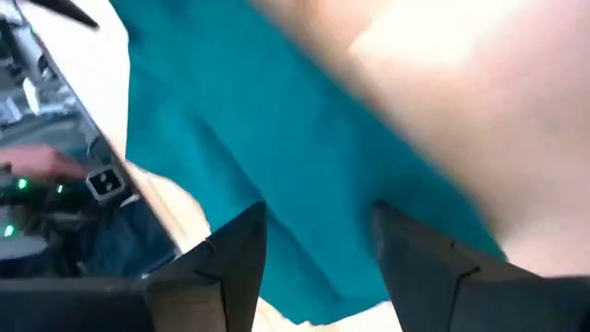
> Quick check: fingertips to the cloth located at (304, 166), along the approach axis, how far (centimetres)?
5.3
